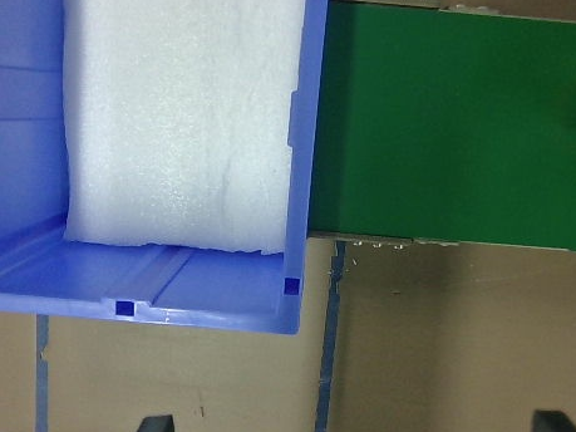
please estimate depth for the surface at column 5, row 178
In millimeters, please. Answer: 380 mm
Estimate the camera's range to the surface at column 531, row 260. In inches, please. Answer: 18.3 in
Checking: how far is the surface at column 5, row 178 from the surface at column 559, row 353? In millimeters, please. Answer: 443 mm
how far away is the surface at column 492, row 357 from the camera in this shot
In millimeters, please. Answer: 487 mm
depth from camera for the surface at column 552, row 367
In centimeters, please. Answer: 48.6 cm
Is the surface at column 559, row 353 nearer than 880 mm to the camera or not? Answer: Yes
